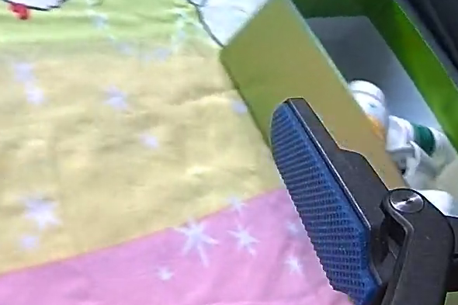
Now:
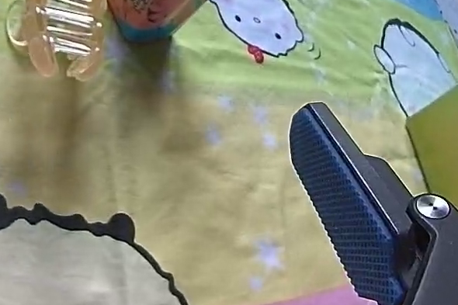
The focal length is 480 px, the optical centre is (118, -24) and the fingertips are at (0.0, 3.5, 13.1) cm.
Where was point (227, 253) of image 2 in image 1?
out of view
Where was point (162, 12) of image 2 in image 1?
out of view
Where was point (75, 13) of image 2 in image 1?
out of view
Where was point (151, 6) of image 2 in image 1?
out of view
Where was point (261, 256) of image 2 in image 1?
[31, 213]
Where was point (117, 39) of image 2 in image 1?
out of view
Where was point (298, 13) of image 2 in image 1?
out of view
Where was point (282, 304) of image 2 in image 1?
[63, 262]
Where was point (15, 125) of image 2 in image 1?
out of view
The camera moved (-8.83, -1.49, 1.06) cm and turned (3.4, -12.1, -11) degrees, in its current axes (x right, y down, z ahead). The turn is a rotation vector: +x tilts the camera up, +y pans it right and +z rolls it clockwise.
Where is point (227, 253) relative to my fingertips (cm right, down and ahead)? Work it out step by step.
Same point in image 1: out of view, so can't triangulate
Estimated depth ≈ 19.0 cm
Right of the camera ≈ 5.0 cm
Down from the camera ≈ 12.7 cm
From the fingertips = (right, down, depth) - fingertips = (5.0, 12.7, 19.0) - (0.0, 3.5, 13.1) = (5.0, 9.2, 5.9) cm
Would closing now pinch that exact spot? no
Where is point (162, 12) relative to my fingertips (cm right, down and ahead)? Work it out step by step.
Same point in image 1: out of view, so can't triangulate
Estimated depth ≈ 23.4 cm
Right of the camera = (x - centre x) × depth / focal length = (162 - 118) × 23.4 / 480 = 2.1 cm
Down from the camera = (y - centre y) × depth / focal length = (12 - (-24)) × 23.4 / 480 = 1.8 cm
From the fingertips = (right, down, depth) - fingertips = (2.1, 1.8, 23.4) - (0.0, 3.5, 13.1) = (2.1, -1.7, 10.3) cm
Would closing now pinch that exact spot? no
